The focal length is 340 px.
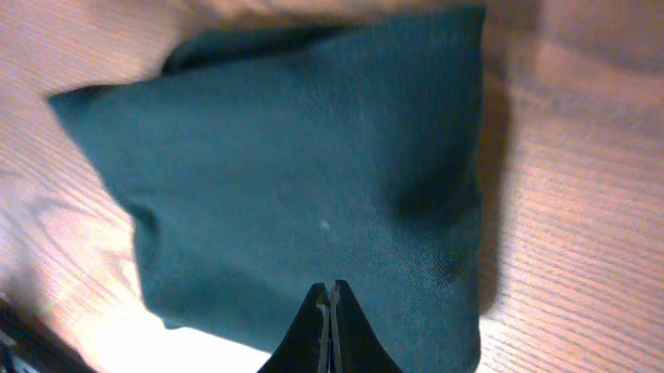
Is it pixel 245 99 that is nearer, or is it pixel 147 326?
pixel 245 99

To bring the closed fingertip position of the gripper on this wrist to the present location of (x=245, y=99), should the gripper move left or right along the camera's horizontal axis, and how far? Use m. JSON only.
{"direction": "left", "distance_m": 0.038}

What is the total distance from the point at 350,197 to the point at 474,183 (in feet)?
0.19

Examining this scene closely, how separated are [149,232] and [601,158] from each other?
246 mm

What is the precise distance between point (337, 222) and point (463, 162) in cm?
6.3

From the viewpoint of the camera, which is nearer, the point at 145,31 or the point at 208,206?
the point at 208,206

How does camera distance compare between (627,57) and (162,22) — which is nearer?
(627,57)

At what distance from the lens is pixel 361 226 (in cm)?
15.8

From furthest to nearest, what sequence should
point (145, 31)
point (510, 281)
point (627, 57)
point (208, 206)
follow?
point (145, 31)
point (208, 206)
point (510, 281)
point (627, 57)

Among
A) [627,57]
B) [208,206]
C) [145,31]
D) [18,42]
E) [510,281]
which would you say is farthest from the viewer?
[18,42]

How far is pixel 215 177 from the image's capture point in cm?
18.3

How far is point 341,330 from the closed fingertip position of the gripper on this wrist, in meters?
0.03

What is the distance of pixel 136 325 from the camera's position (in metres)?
0.31

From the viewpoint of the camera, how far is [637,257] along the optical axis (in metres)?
0.14

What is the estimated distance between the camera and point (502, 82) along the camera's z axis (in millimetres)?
147

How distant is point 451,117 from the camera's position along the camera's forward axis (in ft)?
0.46

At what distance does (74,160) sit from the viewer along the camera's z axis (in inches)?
10.97

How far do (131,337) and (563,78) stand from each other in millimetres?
385

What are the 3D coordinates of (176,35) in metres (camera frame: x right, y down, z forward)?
(-0.094, -0.092, 0.206)

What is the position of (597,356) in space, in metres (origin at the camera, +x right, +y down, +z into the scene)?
(0.130, 0.083, 0.161)

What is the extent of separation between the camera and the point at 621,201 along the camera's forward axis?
14.1 cm

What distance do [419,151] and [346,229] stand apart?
5.1 cm

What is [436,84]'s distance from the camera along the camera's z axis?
13.5 centimetres

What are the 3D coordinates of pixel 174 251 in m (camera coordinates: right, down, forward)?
(-0.099, 0.043, 0.215)

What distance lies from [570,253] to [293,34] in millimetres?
171

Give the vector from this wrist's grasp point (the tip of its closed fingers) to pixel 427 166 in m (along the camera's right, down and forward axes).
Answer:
(0.042, -0.043, 0.048)

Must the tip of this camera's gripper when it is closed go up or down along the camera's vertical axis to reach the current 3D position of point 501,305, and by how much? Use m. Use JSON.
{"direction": "down", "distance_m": 0.027}
